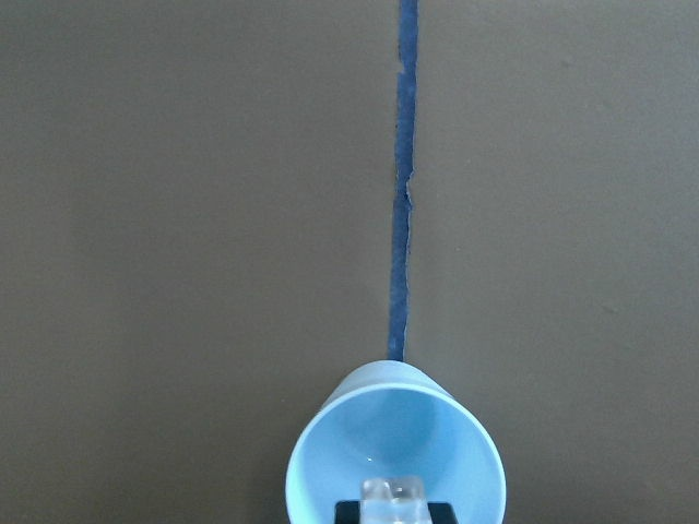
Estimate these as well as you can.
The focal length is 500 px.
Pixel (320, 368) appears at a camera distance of 26.2cm.
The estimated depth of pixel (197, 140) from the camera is 26.0cm.
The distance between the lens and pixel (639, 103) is 25.1cm.
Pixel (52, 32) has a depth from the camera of 26.0cm.
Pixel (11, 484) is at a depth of 27.0cm.
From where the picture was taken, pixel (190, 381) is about 26.4cm away.
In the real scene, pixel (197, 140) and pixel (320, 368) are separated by 13.4cm, point to point.
